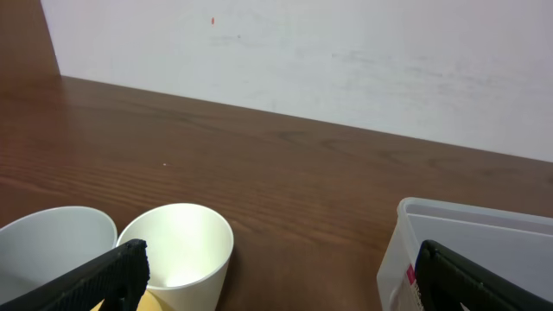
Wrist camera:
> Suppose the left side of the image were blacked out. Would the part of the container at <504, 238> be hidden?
No.
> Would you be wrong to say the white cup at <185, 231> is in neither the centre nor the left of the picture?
Yes.
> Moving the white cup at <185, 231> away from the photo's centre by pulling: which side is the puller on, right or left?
Left.
